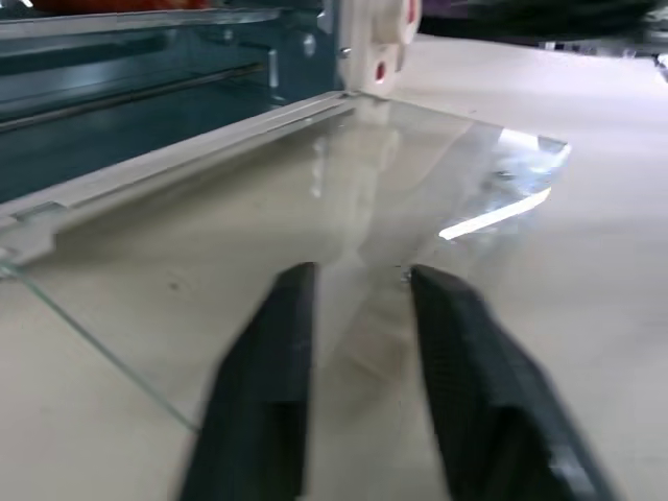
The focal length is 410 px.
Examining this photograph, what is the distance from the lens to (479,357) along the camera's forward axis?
66mm

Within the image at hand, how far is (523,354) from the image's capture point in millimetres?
69

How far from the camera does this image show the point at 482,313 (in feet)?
0.24

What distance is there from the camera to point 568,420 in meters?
0.06

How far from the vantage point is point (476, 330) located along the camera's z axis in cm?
7.1

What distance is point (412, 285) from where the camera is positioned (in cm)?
9.7
